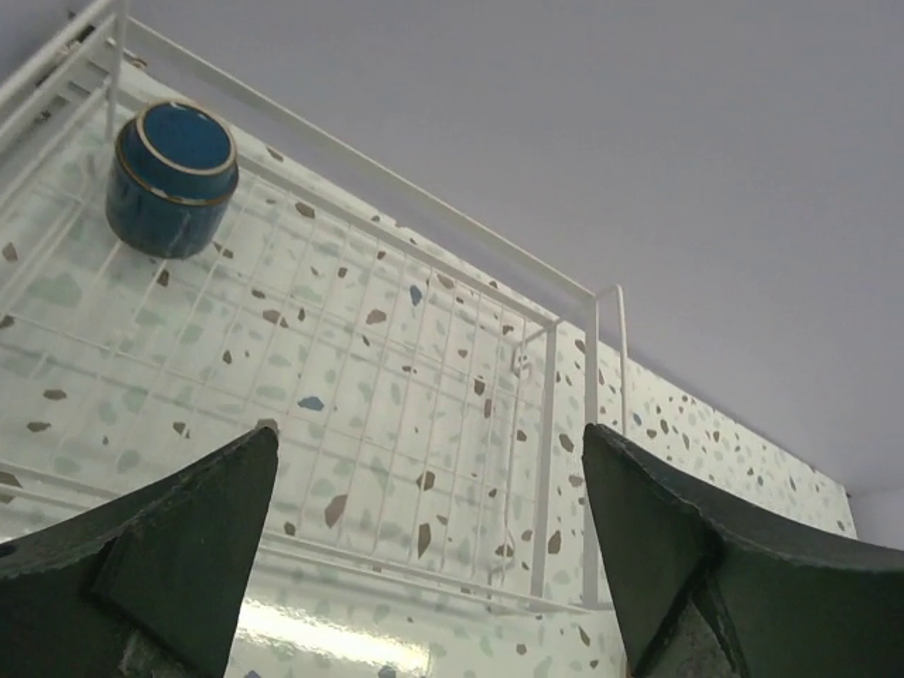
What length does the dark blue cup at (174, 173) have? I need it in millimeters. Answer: Approx. 92 millimeters
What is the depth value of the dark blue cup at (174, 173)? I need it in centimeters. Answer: Approx. 28.8 centimeters
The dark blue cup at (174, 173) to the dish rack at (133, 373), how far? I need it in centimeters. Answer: Approx. 13.8 centimeters
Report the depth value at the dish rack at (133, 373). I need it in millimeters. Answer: Approx. 349 millimeters
